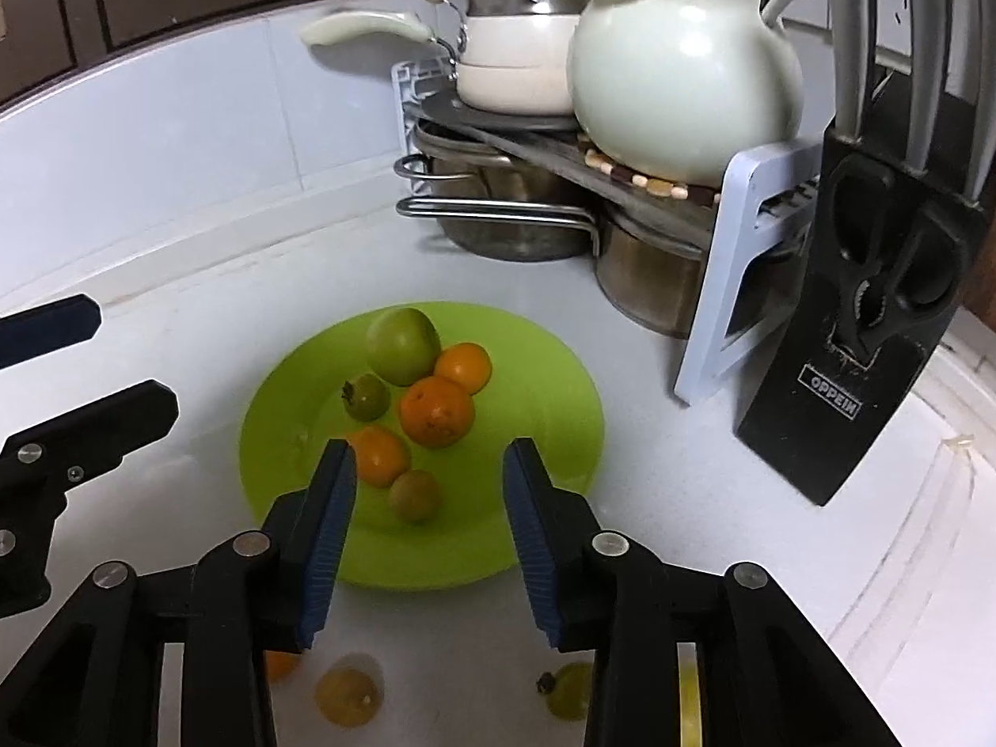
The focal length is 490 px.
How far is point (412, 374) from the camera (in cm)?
31.1
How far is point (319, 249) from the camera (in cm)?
50.9
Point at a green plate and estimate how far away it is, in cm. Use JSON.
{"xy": [548, 409], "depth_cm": 29.0}
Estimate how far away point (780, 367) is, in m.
0.224
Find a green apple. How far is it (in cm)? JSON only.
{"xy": [402, 345], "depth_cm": 30.7}
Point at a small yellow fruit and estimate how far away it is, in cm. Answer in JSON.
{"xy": [347, 696], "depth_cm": 15.8}
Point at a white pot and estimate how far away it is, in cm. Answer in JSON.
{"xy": [683, 77], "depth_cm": 20.2}
